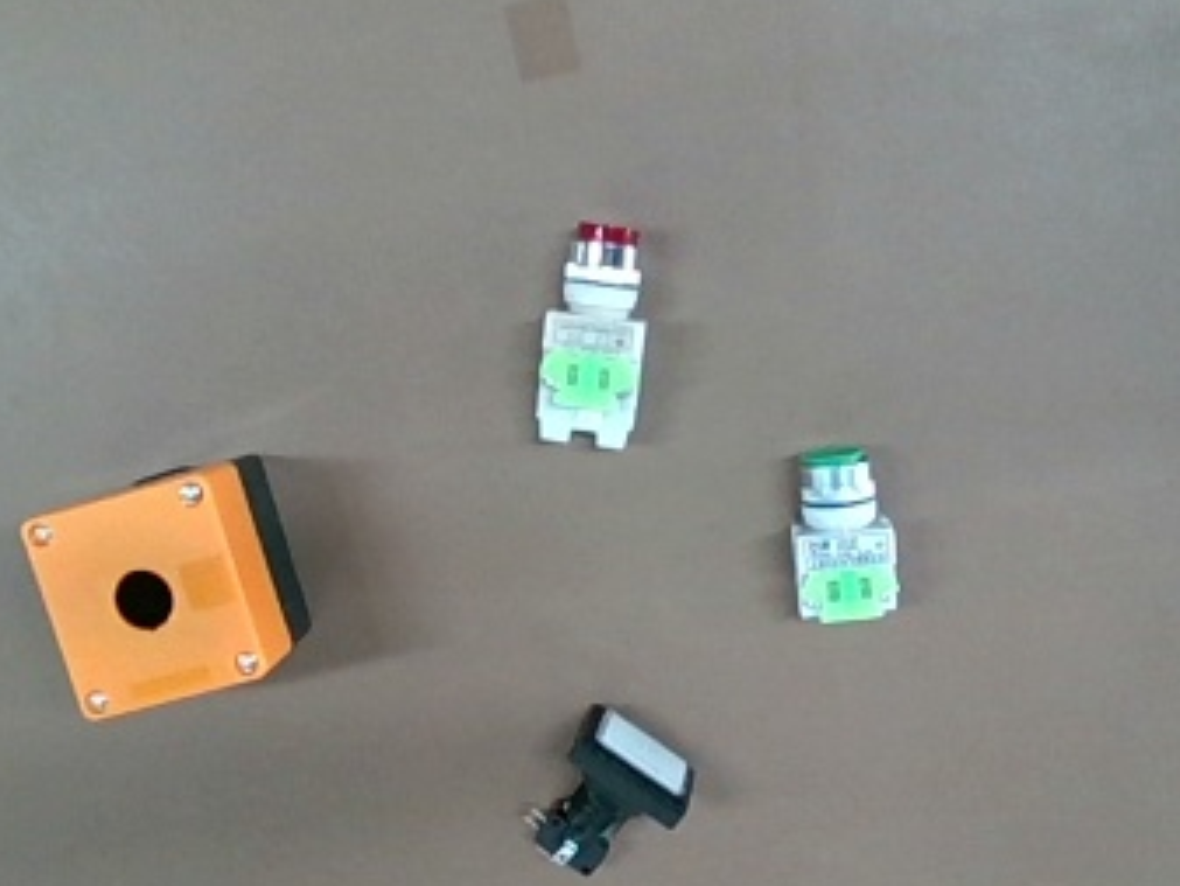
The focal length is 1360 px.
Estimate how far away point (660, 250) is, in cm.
52.2
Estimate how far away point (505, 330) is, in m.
0.528
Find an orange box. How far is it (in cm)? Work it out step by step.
Location: (166, 579)
Opposite edges: (54, 626), (288, 553)
Apparent size = sqrt((288 - 54)^2 + (626 - 553)^2) = 245 px
Actual size ≈ 8.7 cm
Distance = focal length * actual size / apparent size = 1360 * 8.7 / 245 = 48.3 cm
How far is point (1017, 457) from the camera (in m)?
0.531
